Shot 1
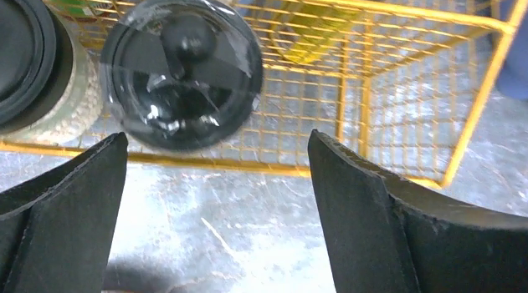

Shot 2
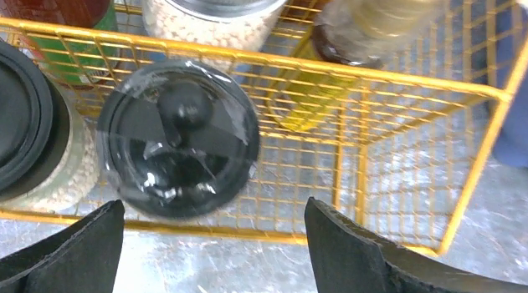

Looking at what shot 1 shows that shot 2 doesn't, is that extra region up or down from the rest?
down

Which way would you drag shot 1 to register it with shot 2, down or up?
down

